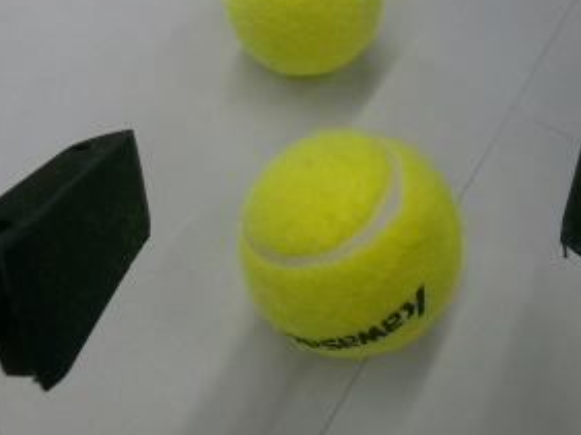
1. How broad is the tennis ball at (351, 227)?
Something like 6.0 centimetres.
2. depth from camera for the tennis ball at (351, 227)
10.7 centimetres from the camera.
